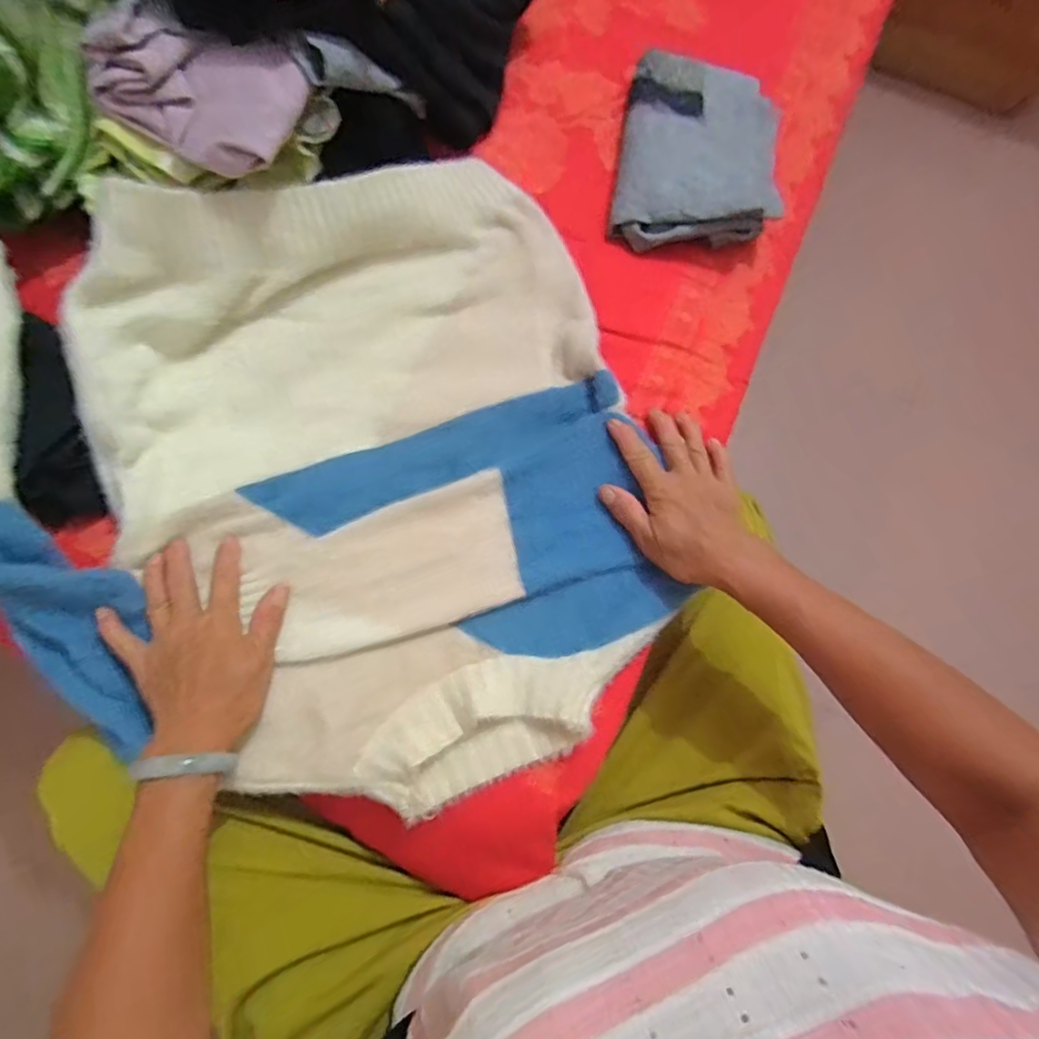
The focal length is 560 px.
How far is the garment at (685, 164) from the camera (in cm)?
61.1
